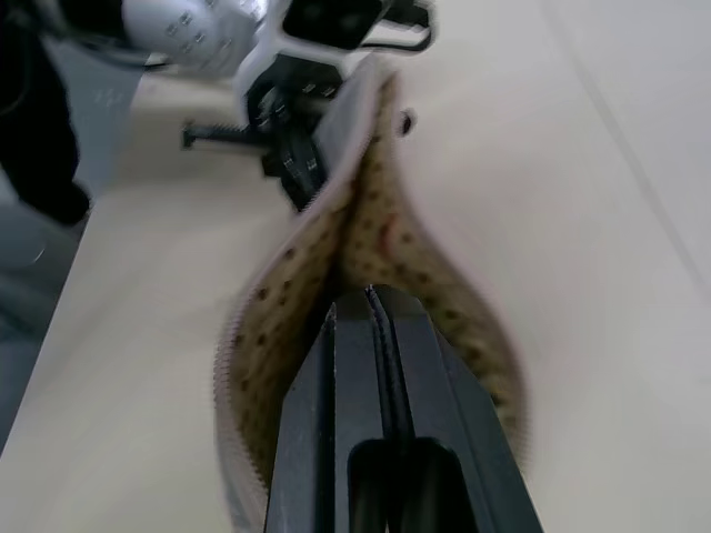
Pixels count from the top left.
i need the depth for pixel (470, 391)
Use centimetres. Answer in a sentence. The z-distance from the camera to pixel (470, 391) is 6.6 cm.
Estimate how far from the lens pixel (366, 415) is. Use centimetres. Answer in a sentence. Pixel (366, 415) has a depth from the camera of 6.0 cm.
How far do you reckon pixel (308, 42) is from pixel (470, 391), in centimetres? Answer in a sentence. The actual distance between pixel (308, 42) and pixel (470, 391) is close to 19.1 cm.
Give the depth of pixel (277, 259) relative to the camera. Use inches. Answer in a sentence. Pixel (277, 259) lies at roughly 4.7 in from the camera.
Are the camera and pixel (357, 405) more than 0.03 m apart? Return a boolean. True
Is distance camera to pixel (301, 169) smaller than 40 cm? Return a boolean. True
